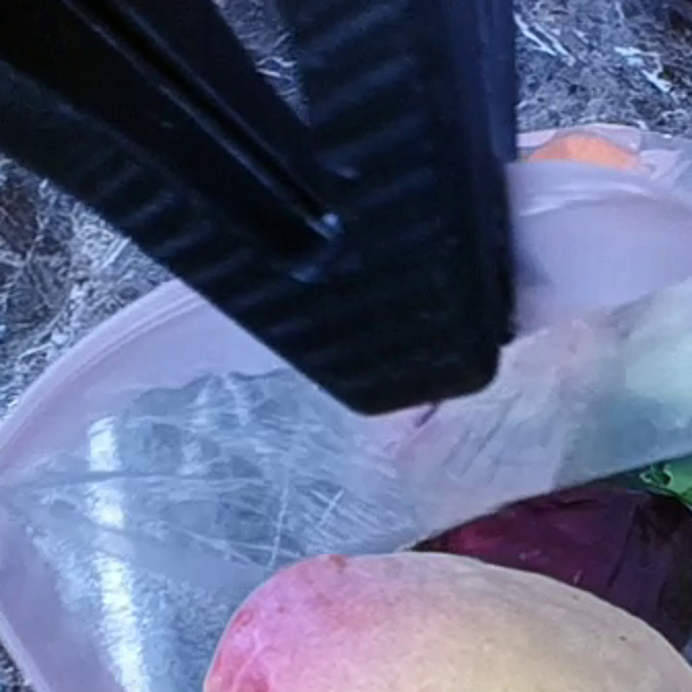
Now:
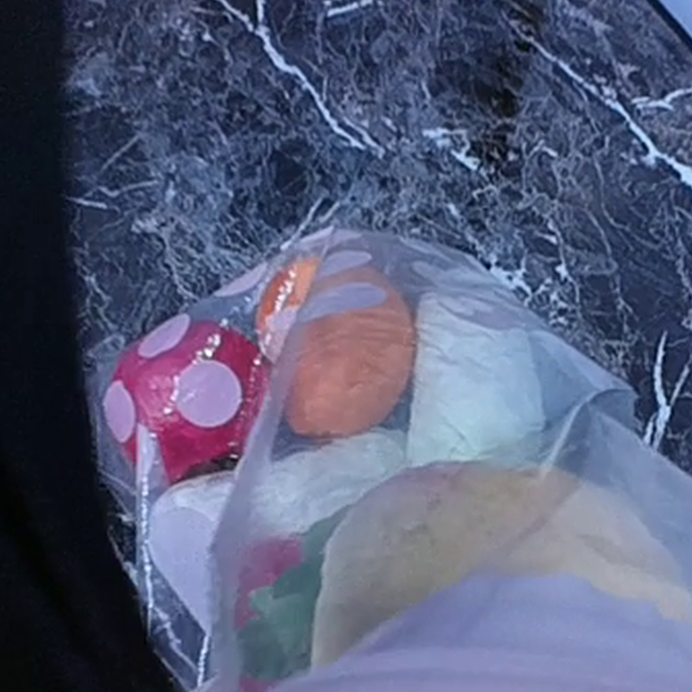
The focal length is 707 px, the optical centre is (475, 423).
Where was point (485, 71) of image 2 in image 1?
[678, 2]
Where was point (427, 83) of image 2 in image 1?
[621, 4]
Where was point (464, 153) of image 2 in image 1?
[656, 75]
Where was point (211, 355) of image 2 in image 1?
hidden
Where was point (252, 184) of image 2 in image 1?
hidden
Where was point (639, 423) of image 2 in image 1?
out of view
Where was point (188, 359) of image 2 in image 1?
hidden
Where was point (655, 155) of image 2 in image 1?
out of view
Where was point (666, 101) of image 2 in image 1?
out of view
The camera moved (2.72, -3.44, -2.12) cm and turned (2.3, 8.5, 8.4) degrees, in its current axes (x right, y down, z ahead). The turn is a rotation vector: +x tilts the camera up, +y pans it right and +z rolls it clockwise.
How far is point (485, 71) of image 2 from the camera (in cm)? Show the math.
In image 1: (678, 2)
Lens distortion: too large to triangulate
Depth: about 44.9 cm
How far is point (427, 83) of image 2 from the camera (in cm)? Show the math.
In image 1: (621, 4)
Lens distortion: too large to triangulate
Depth: about 43.6 cm
